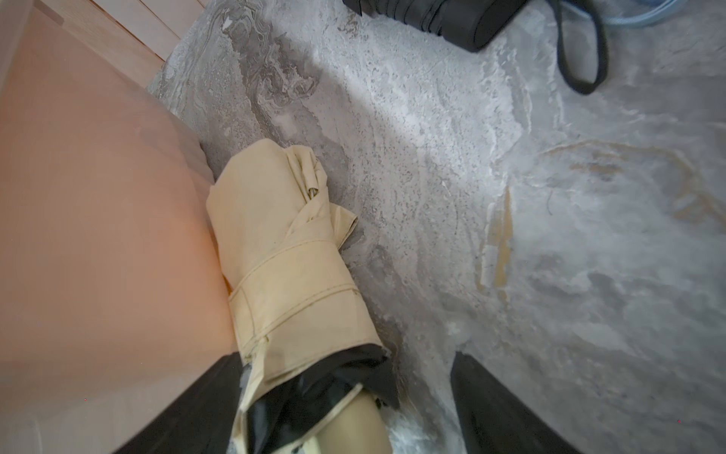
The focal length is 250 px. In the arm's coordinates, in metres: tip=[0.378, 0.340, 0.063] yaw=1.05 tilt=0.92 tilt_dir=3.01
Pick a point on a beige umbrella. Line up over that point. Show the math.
Beige umbrella: at (301, 317)
Where the gripper would land: (351, 368)
Error right in the image ≈ -0.024 m
Error up in the image ≈ 0.017 m
Image right, in the arm's axes = (cos(yaw), sin(yaw)) = (cos(1.05), sin(1.05)) = (0.498, 0.867)
Image up, in the arm's axes = (-sin(yaw), cos(yaw)) = (-0.867, 0.498)
Move = error right × image right + error up × image up = -0.024 × (0.498, 0.867) + 0.017 × (-0.867, 0.498) = (-0.027, -0.012) m
New position = tip + move = (0.378, 0.340) + (-0.027, -0.012) = (0.351, 0.328) m
Distance to move = √((-0.027)² + (-0.012)²) = 0.030 m
Already lined up (within 0.02 m)? 0.030 ≥ 0.02, so no
